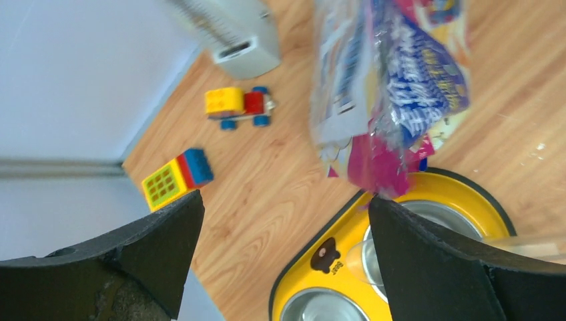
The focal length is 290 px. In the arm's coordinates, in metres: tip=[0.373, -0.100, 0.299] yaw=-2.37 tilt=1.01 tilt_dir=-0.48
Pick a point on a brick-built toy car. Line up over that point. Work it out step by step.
Brick-built toy car: pixel (232, 106)
Where the gripper would land: (376, 185)
Gap right in the image ≈ -0.183 m
Gap up in the image ≈ 0.109 m
Image right, in the arm's axes = (cos(yaw), sin(yaw)) = (cos(-2.37), sin(-2.37)) = (-0.717, -0.697)
Image up, in the arm's axes = (-sin(yaw), cos(yaw)) = (0.697, -0.717)
Move = gap right × image right + gap up × image up = -0.183 × (-0.717, -0.697) + 0.109 × (0.697, -0.717) = (0.207, 0.049) m
Goal = tip + move = (0.373, -0.100) + (0.207, 0.049) = (0.580, -0.051) m
Length of the move = √(0.207² + 0.049²) = 0.213 m
Lined up before moving (within 0.02 m)? 0.213 ≥ 0.02, so no
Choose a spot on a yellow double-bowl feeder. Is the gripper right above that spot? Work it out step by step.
Yellow double-bowl feeder: pixel (319, 291)
Where the gripper would land: (376, 185)
Gap right in the image ≈ -0.068 m
Gap up in the image ≈ -0.143 m
Image right, in the arm's axes = (cos(yaw), sin(yaw)) = (cos(-2.37), sin(-2.37)) = (-0.717, -0.697)
Image up, in the arm's axes = (-sin(yaw), cos(yaw)) = (0.697, -0.717)
Move = gap right × image right + gap up × image up = -0.068 × (-0.717, -0.697) + (-0.143) × (0.697, -0.717) = (-0.051, 0.150) m
Goal = tip + move = (0.373, -0.100) + (-0.051, 0.150) = (0.322, 0.050) m
Length of the move = √((-0.051)² + 0.150²) = 0.158 m
Lined up (within 0.02 m)? 0.158 ≥ 0.02, so no
